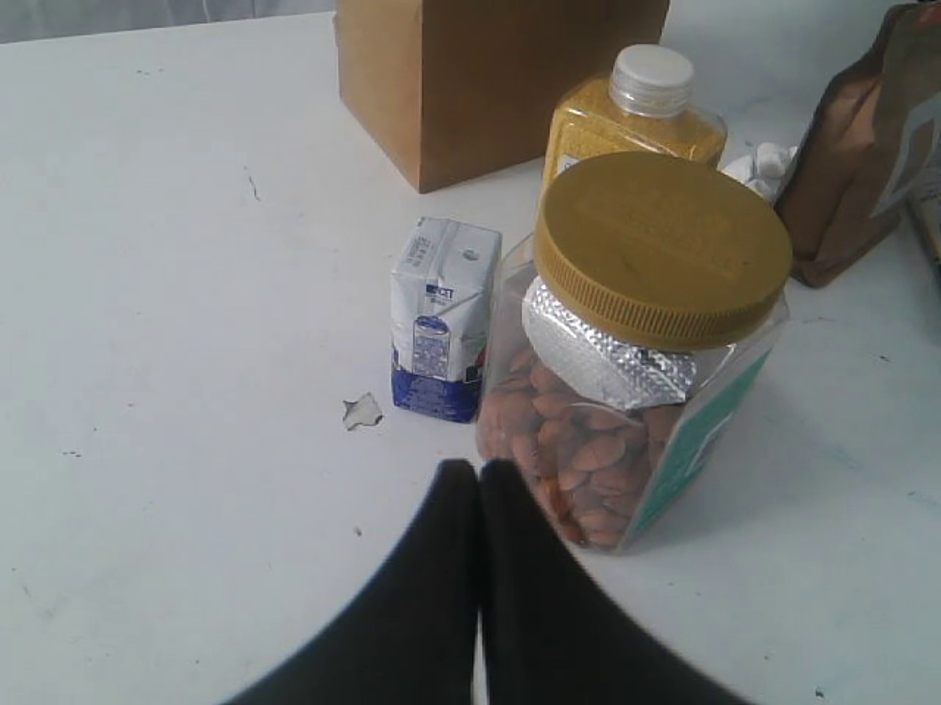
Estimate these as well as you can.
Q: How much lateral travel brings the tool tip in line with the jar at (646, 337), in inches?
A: right 2.3 inches
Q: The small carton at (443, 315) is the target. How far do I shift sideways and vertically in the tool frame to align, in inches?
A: left 0.5 inches, down 1.6 inches
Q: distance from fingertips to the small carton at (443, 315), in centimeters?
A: roughly 21.0 centimeters
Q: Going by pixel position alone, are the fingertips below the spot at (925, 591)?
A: nope
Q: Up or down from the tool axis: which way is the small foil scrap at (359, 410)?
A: down
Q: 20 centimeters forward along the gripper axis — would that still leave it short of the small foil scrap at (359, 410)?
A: yep
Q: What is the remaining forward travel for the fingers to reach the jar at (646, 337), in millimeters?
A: roughly 126 millimeters
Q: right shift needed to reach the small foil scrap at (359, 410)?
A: nope
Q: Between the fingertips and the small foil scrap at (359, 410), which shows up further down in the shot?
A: the fingertips
